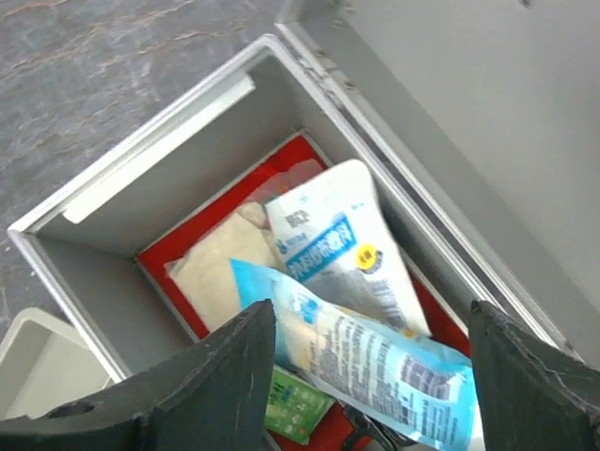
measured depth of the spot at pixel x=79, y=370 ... 14.7 inches.
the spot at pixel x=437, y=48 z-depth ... 9.6 inches.
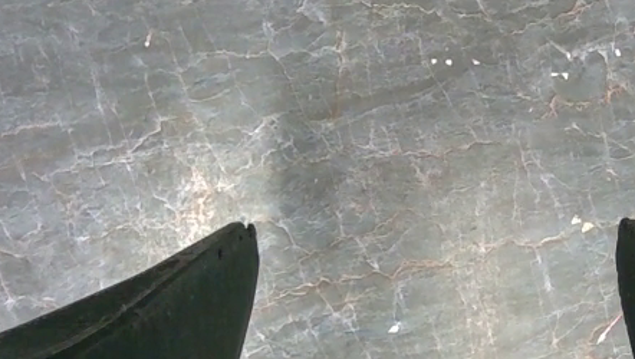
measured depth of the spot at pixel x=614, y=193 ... 11.8 inches.
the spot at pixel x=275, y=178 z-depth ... 11.7 inches.
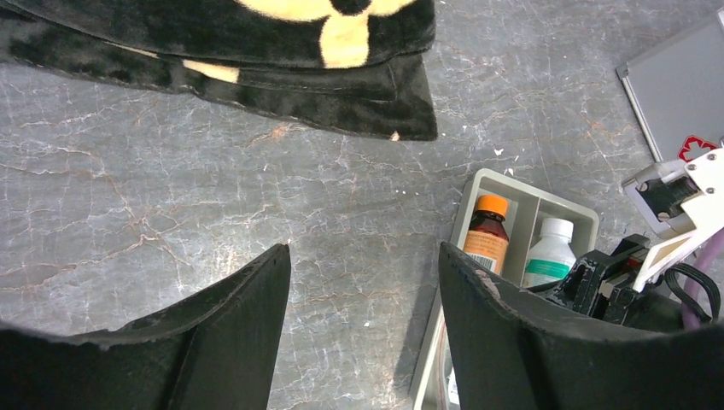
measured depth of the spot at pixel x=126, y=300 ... 12.1 inches.
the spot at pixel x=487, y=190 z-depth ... 14.9 inches.
